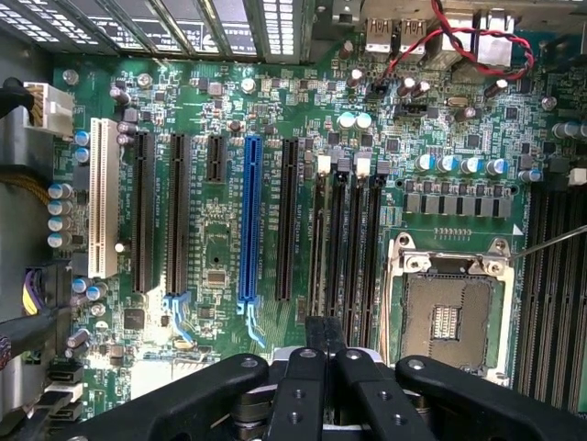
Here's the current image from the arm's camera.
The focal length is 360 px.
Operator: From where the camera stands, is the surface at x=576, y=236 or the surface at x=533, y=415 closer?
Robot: The surface at x=533, y=415.
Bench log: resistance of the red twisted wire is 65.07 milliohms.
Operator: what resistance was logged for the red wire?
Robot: 65.07 milliohms
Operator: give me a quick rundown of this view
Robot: A black gripper reaches in over a green computer motherboard with expansion slots, memory slots, an empty CPU socket and some loose-looking wiring inside a metal case.
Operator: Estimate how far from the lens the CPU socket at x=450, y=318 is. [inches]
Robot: 8.3 inches.
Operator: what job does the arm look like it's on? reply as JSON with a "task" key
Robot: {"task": "working on a computer motherboard, possibly fitting or removing parts"}
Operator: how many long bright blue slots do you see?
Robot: Just one
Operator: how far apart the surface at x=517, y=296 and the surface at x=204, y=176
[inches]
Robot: 7.7 inches.
